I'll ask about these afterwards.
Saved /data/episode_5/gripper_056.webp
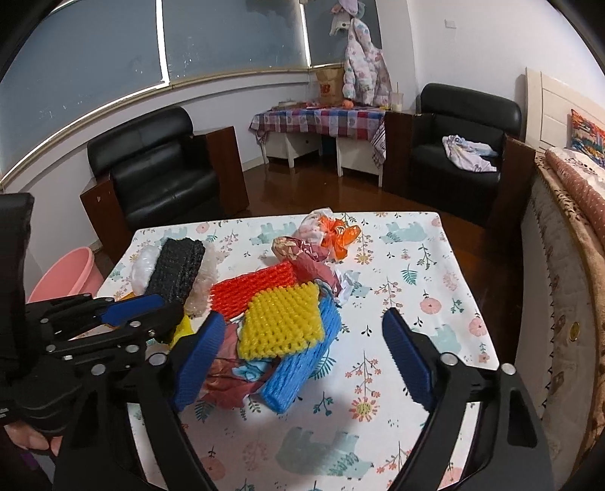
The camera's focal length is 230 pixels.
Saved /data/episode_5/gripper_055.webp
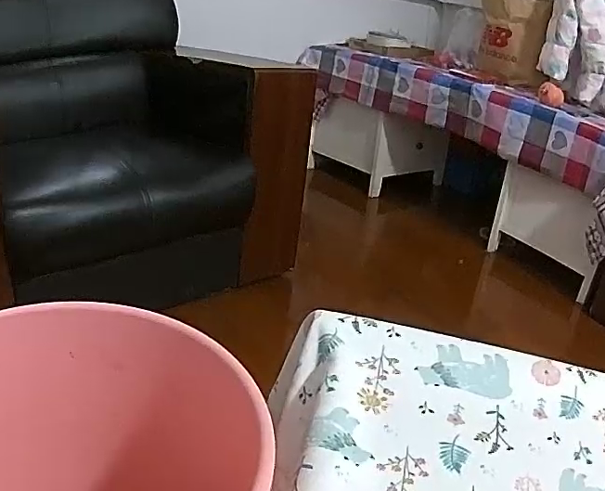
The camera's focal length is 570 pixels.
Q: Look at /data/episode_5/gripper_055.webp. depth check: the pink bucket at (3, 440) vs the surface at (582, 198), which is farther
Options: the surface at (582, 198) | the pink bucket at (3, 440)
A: the surface at (582, 198)
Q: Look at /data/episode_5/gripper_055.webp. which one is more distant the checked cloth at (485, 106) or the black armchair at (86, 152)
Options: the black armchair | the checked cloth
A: the checked cloth
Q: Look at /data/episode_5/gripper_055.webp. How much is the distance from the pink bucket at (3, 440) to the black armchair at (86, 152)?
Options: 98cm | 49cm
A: 98cm
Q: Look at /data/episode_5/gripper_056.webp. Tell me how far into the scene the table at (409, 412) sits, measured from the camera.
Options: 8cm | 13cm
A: 13cm
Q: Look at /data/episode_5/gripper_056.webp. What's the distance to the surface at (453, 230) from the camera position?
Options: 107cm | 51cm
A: 107cm
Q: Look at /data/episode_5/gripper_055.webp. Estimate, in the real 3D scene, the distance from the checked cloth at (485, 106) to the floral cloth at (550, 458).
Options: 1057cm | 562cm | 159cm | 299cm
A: 159cm
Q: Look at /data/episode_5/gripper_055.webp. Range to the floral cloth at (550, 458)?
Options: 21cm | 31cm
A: 31cm
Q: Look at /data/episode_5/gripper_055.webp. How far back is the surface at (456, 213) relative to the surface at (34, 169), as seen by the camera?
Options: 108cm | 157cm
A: 108cm
